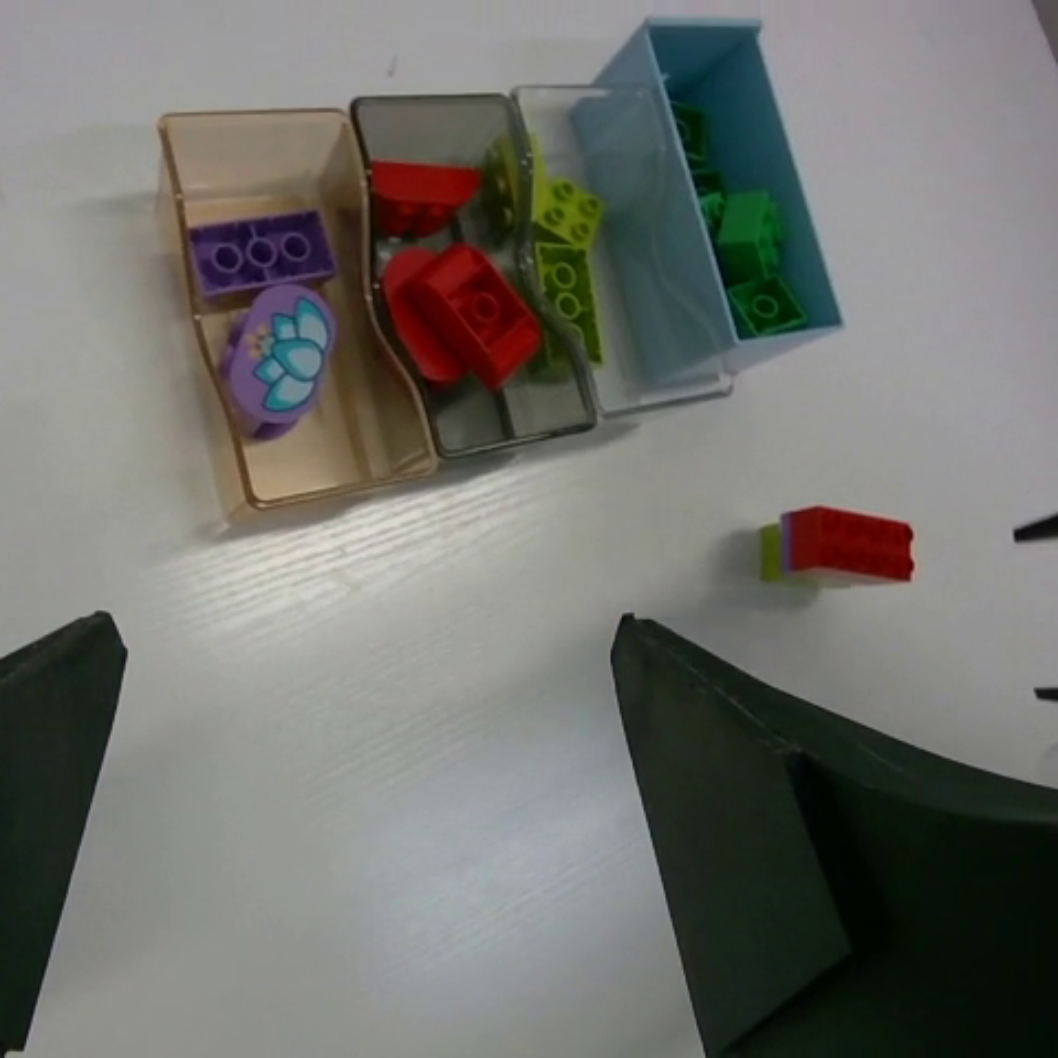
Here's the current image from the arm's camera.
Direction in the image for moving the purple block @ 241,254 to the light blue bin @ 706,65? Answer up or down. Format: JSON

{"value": "up"}

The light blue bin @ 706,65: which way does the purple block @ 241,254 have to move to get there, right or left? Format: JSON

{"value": "right"}

